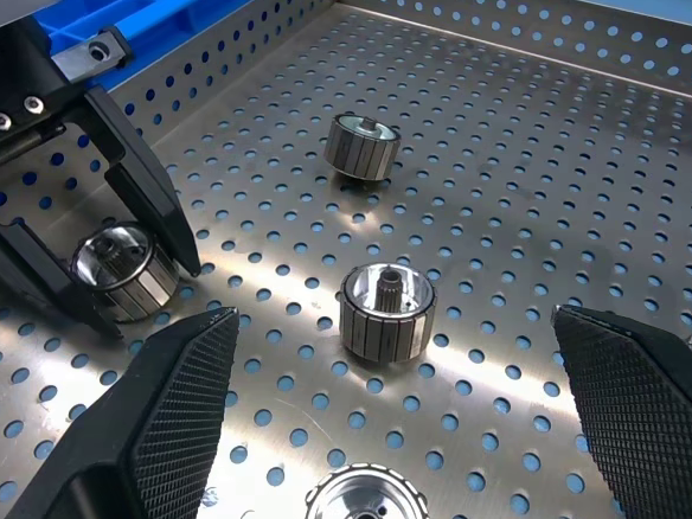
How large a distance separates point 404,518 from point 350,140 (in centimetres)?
17.4

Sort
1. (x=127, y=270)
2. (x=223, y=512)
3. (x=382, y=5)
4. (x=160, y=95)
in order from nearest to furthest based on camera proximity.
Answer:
(x=223, y=512)
(x=127, y=270)
(x=160, y=95)
(x=382, y=5)

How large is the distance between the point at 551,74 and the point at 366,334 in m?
0.28

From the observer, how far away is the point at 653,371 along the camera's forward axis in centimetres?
7.2

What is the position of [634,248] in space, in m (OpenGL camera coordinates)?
(0.152, 0.006, -0.246)

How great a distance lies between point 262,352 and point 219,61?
0.21m

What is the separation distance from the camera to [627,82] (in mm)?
347

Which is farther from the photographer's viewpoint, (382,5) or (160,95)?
(382,5)

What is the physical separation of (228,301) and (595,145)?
0.25 m

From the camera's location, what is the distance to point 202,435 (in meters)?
0.08

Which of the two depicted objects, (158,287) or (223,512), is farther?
(158,287)

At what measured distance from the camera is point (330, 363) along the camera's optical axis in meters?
0.20

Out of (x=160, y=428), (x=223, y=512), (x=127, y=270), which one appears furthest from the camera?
(x=127, y=270)

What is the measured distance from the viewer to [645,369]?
0.07 metres

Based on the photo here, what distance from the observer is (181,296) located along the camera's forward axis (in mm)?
210

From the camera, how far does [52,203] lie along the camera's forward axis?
0.23 m

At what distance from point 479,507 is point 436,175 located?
17.6 centimetres

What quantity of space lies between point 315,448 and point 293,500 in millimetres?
19

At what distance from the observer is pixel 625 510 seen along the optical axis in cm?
7.6

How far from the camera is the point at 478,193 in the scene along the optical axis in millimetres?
269

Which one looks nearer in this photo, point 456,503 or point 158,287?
point 456,503

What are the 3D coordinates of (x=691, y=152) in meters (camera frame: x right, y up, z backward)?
(0.224, 0.070, -0.303)

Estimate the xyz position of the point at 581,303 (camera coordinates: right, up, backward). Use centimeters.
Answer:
(11.2, -2.1, -22.2)
